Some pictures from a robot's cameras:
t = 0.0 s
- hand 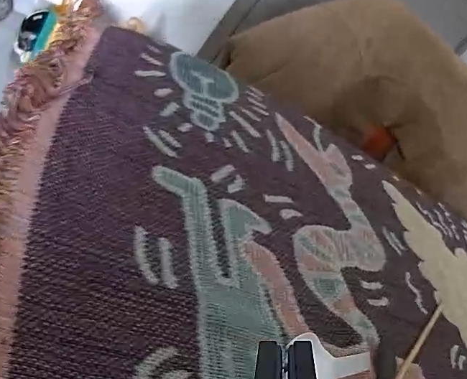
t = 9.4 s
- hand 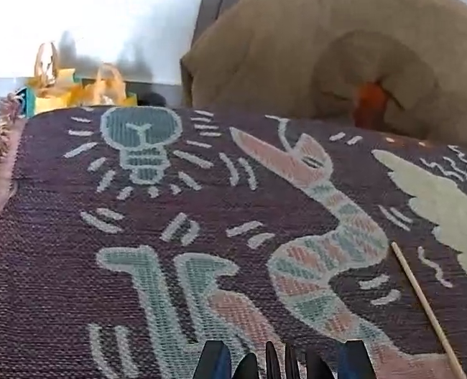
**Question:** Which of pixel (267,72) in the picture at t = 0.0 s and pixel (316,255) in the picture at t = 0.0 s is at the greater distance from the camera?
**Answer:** Of pixel (267,72) in the picture at t = 0.0 s and pixel (316,255) in the picture at t = 0.0 s, the one sitting further away is pixel (267,72) in the picture at t = 0.0 s.

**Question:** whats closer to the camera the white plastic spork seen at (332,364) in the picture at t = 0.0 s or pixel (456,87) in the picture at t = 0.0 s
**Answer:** For the white plastic spork seen at (332,364) in the picture at t = 0.0 s versus pixel (456,87) in the picture at t = 0.0 s, closer to the camera is the white plastic spork seen at (332,364) in the picture at t = 0.0 s.

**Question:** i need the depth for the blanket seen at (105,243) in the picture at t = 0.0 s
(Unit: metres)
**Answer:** The camera sees the blanket seen at (105,243) in the picture at t = 0.0 s at a depth of 0.242 m.

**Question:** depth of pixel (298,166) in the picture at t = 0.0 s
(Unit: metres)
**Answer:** Pixel (298,166) in the picture at t = 0.0 s lies at roughly 0.422 m from the camera.

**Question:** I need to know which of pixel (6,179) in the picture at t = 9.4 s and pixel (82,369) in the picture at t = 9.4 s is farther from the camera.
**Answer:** Of pixel (6,179) in the picture at t = 9.4 s and pixel (82,369) in the picture at t = 9.4 s, the one sitting further away is pixel (6,179) in the picture at t = 9.4 s.

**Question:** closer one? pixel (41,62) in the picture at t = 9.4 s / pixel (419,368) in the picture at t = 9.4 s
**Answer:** Looking at pixel (41,62) in the picture at t = 9.4 s and pixel (419,368) in the picture at t = 9.4 s, what sits nearer the lens is pixel (419,368) in the picture at t = 9.4 s.

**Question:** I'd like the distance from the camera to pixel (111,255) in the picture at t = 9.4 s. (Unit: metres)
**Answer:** Looking through the camera, pixel (111,255) in the picture at t = 9.4 s is about 0.295 m away.

